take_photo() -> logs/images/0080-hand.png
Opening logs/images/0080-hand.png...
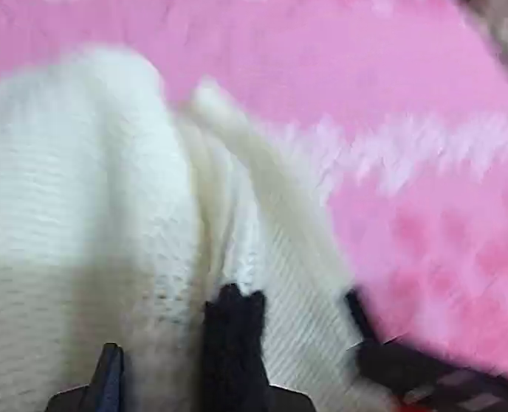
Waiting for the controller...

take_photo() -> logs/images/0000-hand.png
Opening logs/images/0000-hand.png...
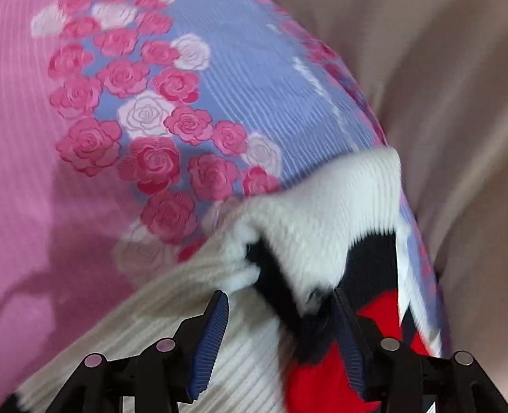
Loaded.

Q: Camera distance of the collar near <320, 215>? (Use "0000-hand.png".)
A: 144 mm.
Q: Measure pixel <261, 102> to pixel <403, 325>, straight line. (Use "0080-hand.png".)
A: 183 mm.
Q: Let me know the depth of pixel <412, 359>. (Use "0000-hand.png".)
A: 57 mm.
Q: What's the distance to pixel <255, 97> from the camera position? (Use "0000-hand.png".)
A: 193 mm.
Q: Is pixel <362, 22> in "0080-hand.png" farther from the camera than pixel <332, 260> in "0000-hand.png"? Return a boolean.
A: True
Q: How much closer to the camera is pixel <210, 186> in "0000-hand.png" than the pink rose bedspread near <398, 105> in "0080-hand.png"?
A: 249 mm.
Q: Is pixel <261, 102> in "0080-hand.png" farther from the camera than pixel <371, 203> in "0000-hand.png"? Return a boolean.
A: True
